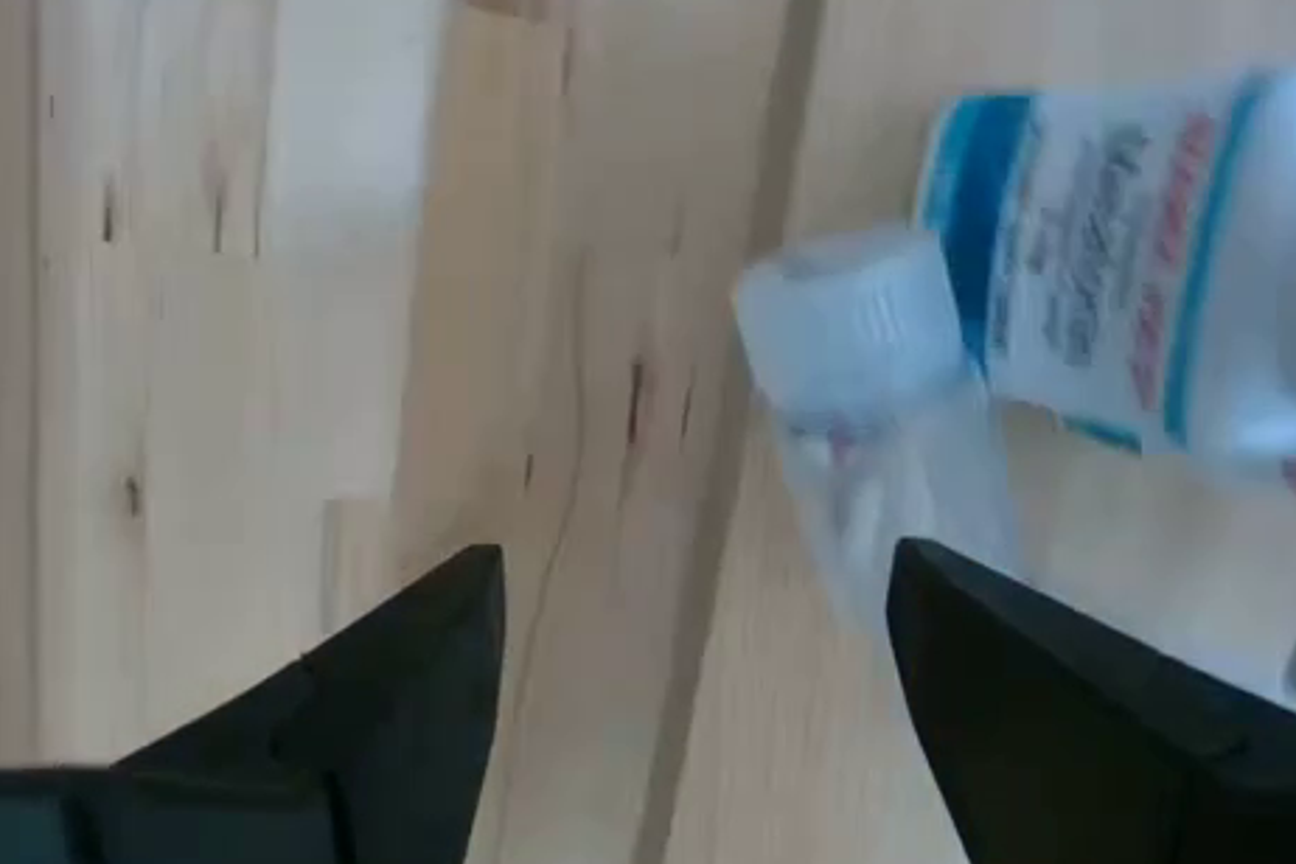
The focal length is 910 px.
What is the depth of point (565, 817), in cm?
35.1
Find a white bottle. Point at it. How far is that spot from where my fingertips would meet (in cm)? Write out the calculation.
Where the fingertips would meet: pixel (702, 582), depth ≈ 10.9 cm
White bottle: pixel (1216, 234), depth ≈ 11.1 cm
Forward = object depth - fingertip depth = 11.1 - 10.9 = 0.2 cm
Right of the fingertips ≈ 6.3 cm
Down from the fingertips ≈ -4.2 cm
Total distance = sqrt(forward^2 + right^2 + down^2) = sqrt(0.2^2 + 6.3^2 + (-4.2)^2) = 7.6 cm
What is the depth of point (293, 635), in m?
0.287
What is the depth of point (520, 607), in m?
0.318
